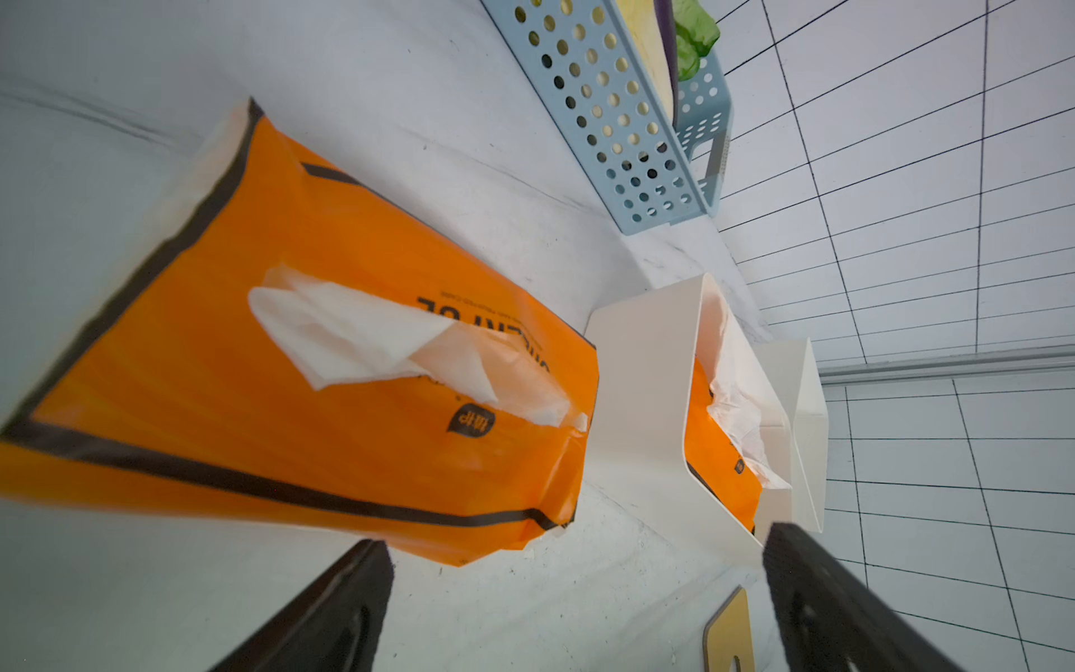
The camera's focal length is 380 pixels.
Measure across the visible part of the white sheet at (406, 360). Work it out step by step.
Actual span ≈ 11.2 cm
Edge pixels: (253, 313), (587, 416)
Apparent span = sqrt((587 - 253)^2 + (416 - 313)^2) = 350 px
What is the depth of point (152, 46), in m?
0.130
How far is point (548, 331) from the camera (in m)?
0.148
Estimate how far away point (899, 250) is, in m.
0.564
